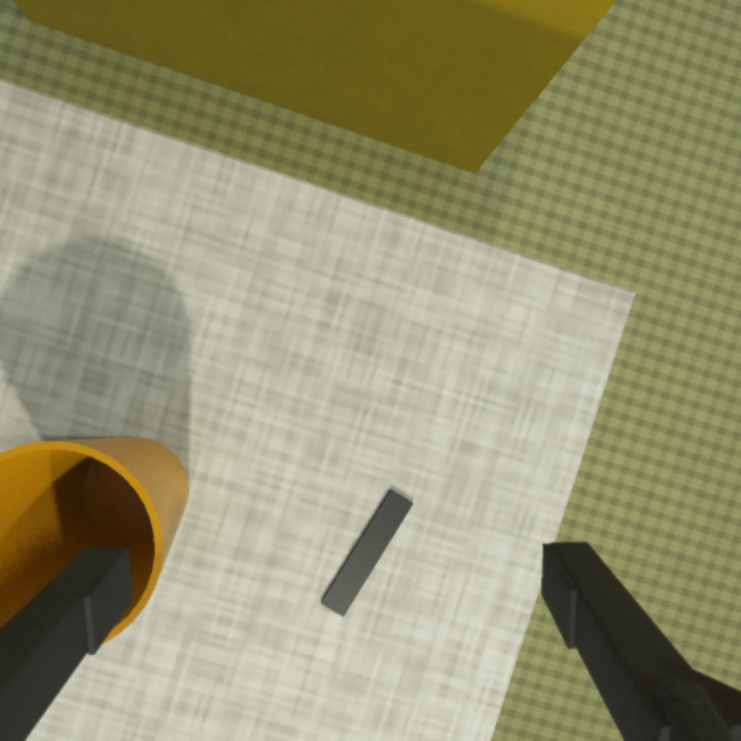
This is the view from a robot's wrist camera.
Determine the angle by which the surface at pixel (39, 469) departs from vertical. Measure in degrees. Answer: 7 deg
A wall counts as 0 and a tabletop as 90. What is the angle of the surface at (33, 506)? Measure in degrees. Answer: 7 deg
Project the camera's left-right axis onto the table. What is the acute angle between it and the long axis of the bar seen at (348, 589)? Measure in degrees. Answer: 58 deg
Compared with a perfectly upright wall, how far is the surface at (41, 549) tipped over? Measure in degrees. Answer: 7 deg
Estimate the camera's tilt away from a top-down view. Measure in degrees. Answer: 4 deg
